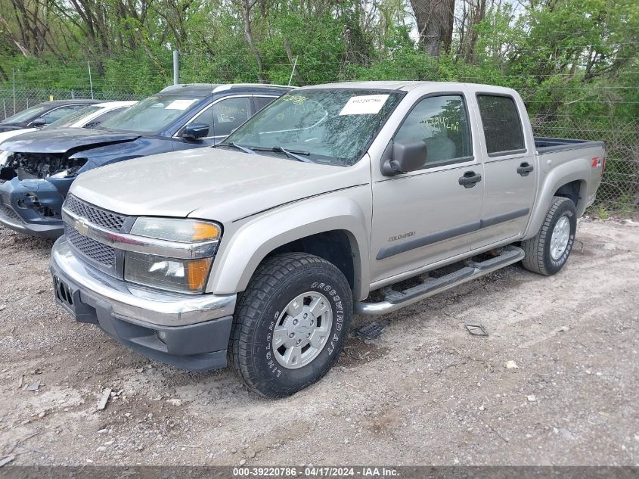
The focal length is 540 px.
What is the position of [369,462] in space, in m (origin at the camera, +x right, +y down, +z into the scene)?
(0.25, 1.12, 2.72)

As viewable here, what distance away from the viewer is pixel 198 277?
276 cm

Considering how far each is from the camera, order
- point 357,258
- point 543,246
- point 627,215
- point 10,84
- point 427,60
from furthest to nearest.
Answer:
point 10,84 → point 427,60 → point 627,215 → point 543,246 → point 357,258

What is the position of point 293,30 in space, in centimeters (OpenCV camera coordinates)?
(-55, -445, 1151)

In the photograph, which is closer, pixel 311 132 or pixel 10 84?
pixel 311 132

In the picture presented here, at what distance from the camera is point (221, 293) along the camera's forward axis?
2.78 m

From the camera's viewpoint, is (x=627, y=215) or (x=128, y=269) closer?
(x=128, y=269)

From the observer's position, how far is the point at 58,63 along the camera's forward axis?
1928 cm

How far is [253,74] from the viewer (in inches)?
483

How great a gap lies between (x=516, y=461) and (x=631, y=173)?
21.9 feet

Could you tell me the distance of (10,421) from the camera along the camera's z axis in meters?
3.00

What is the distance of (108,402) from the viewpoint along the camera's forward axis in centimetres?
321

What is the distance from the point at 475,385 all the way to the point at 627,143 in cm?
612

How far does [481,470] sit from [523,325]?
1.92 m

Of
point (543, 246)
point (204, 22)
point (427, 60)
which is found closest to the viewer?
point (543, 246)

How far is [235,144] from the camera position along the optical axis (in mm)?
4262

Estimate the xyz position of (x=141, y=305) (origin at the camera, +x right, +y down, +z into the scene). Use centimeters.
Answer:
(-91, 34, 275)

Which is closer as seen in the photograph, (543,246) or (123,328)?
(123,328)

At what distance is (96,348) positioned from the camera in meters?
3.82

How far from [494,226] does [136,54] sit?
16.0 meters

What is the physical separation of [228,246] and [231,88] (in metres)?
4.46

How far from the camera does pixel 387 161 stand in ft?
11.5

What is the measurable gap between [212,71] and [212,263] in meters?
10.4
